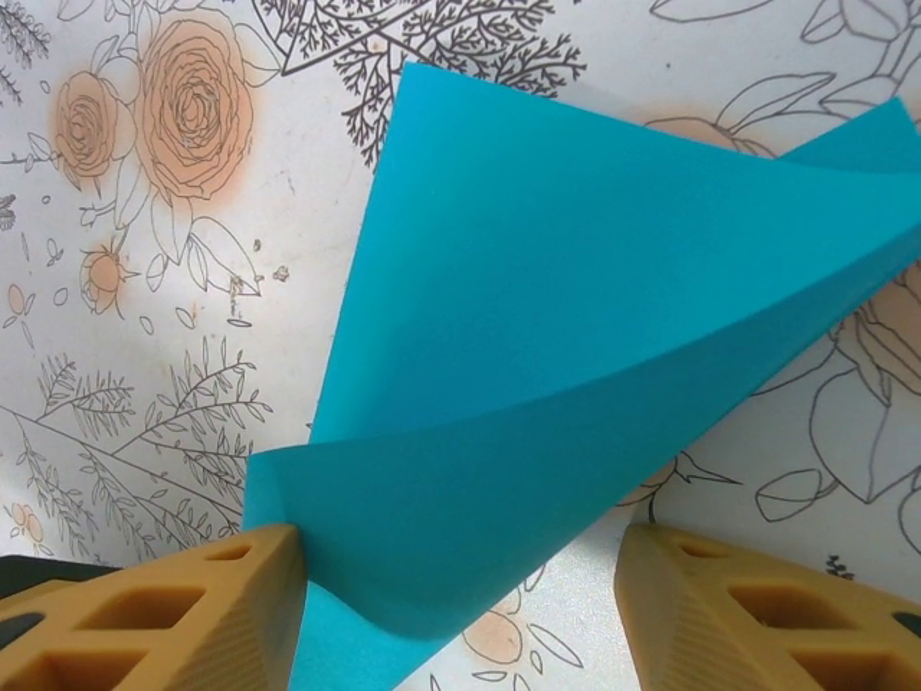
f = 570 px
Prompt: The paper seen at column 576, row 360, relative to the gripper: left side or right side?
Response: Hmm, right.

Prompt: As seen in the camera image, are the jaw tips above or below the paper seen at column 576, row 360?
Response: The jaw tips appear below the paper seen at column 576, row 360 in the camera image.

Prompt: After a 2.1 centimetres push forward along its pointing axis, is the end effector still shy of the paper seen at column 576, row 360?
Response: no

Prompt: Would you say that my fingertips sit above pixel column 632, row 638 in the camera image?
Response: Yes.

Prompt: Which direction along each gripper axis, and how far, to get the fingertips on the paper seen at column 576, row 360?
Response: It's 1.7 centimetres right, 3.1 centimetres up and 0.9 centimetres forward in the gripper's frame.

